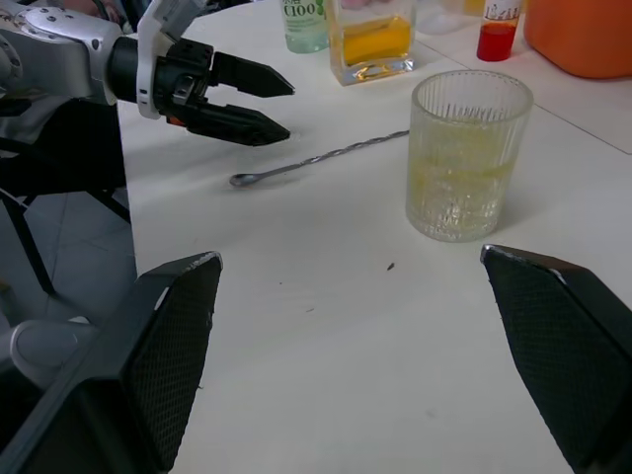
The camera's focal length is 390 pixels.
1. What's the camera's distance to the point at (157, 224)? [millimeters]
Roughly 314 millimeters.
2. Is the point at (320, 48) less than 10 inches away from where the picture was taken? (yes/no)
No
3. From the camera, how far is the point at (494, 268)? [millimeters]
100 millimeters from the camera.
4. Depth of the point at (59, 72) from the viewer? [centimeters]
That's 28.7 centimeters.
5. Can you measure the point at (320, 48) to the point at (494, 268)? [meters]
The distance is about 0.499 meters.
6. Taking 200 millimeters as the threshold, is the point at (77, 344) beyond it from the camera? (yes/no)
Yes
